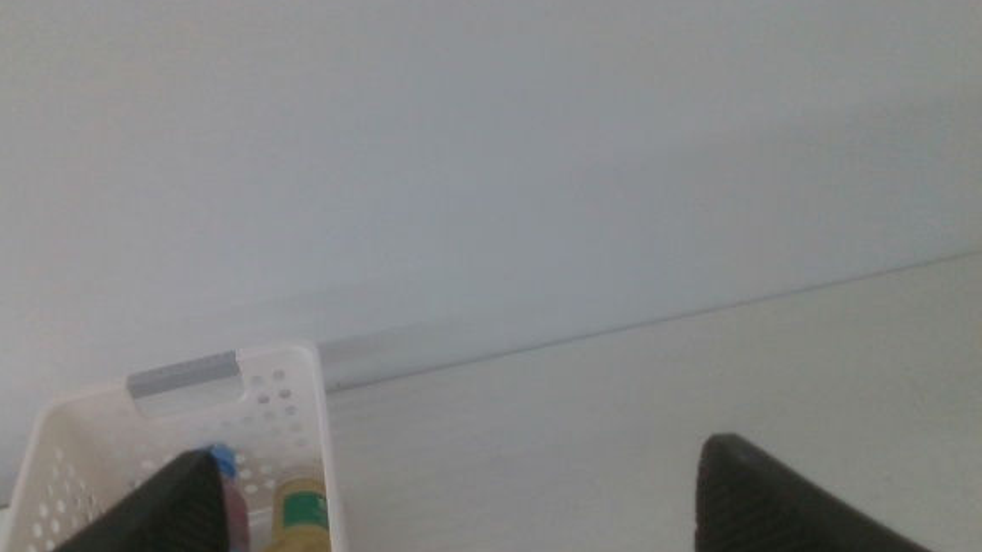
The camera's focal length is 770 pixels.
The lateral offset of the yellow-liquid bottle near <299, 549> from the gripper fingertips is 0.094 m to the left.
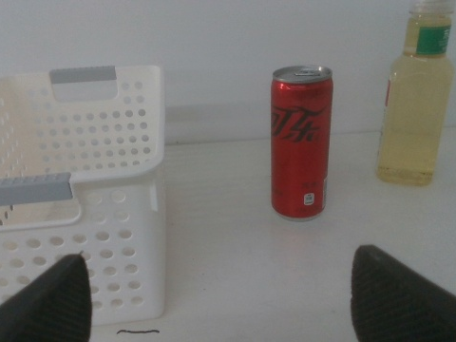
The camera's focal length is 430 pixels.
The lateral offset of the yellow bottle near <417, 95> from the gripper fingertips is 0.214 m to the right.
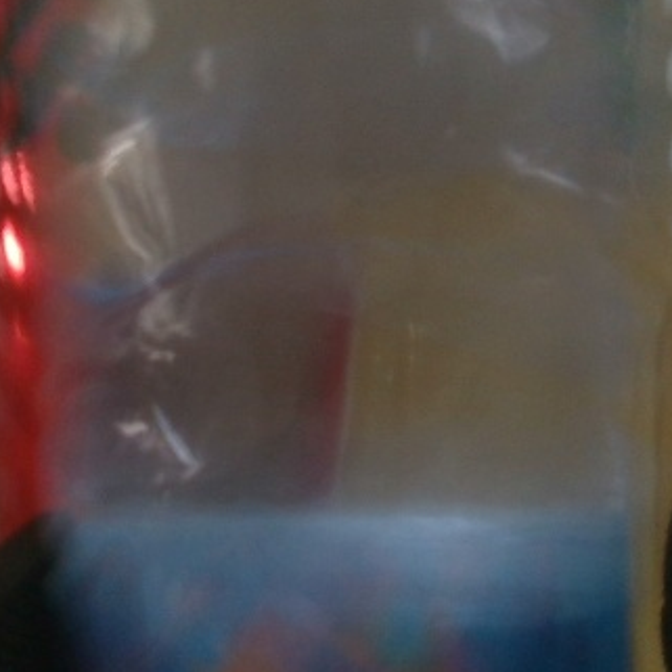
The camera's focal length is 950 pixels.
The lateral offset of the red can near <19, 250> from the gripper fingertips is 0.081 m to the left.
